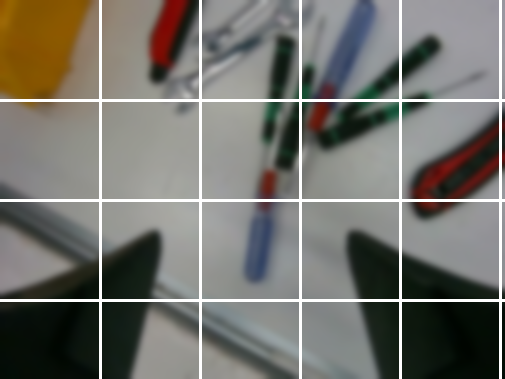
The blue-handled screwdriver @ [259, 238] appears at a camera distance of 0.281m.
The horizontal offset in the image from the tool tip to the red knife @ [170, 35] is 0.082m left.
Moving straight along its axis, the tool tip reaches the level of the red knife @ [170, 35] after 0.239m.
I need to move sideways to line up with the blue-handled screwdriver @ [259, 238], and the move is 0.006m right.
